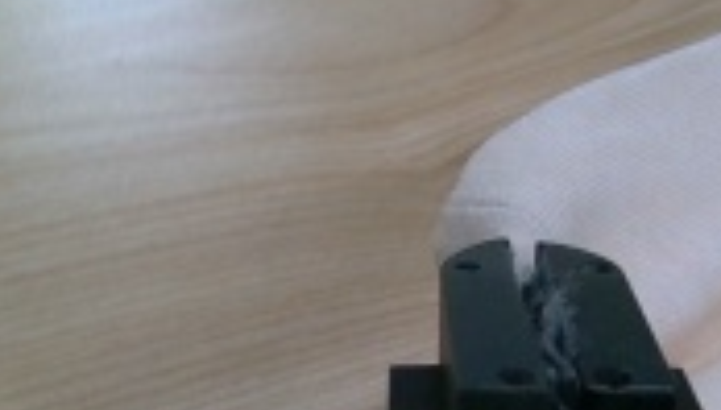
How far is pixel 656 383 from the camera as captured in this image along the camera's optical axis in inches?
3.00

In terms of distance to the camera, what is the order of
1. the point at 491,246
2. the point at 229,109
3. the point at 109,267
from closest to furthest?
the point at 491,246, the point at 109,267, the point at 229,109

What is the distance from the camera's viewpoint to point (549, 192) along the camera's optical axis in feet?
0.361

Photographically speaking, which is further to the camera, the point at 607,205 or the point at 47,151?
the point at 47,151

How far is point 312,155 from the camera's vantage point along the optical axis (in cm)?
18.4

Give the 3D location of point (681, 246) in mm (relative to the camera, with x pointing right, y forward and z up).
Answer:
(42, 114, -5)

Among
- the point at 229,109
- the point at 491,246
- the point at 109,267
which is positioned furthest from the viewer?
the point at 229,109

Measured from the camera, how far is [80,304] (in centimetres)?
15.3

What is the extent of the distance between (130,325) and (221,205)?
0.031 metres

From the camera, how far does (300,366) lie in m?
0.151

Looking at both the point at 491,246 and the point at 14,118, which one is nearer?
the point at 491,246

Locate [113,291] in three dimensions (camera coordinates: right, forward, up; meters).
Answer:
(-0.041, 0.155, -0.015)

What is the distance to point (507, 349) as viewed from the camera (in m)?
0.083

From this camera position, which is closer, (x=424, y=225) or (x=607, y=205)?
(x=607, y=205)

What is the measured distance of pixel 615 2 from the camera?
236mm

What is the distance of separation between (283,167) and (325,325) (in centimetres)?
3.7

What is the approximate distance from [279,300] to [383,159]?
4.1cm

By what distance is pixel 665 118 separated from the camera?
0.122 m

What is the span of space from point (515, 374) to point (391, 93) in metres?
0.125

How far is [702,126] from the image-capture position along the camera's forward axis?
0.404 ft

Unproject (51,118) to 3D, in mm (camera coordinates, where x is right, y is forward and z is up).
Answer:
(-58, 180, 16)

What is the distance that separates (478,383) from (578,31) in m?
0.164

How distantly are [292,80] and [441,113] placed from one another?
32 millimetres
